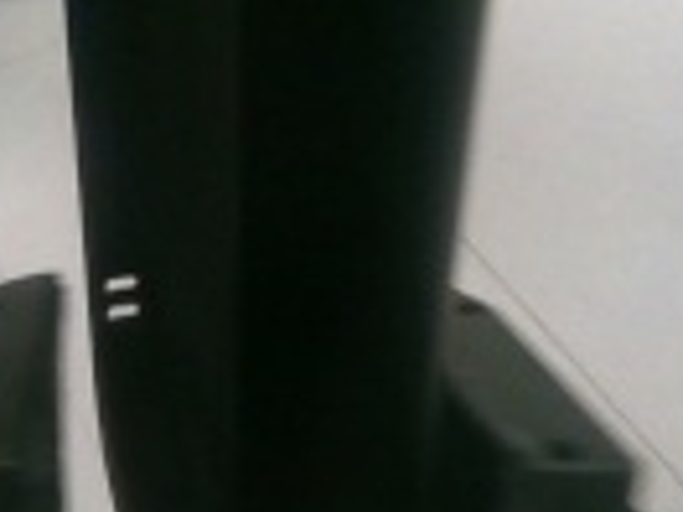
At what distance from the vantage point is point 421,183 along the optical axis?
5.7cm

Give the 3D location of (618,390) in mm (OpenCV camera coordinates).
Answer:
(52, 27, 234)

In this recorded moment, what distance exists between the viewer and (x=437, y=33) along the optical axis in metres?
0.05

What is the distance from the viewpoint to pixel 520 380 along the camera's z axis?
8.9 centimetres

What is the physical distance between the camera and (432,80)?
54 millimetres

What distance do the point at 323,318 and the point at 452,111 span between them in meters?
0.01

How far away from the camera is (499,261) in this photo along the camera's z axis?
25.2 centimetres

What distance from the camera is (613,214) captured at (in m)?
0.26

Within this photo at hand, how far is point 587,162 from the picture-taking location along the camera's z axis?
270 mm

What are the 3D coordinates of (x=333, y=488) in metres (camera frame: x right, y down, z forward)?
(-0.001, 0.013, 0.063)

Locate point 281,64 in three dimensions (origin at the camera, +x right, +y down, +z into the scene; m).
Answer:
(-0.003, -0.009, 0.053)

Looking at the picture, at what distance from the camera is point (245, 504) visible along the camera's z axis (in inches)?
2.50

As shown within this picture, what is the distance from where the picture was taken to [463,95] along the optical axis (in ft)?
0.18
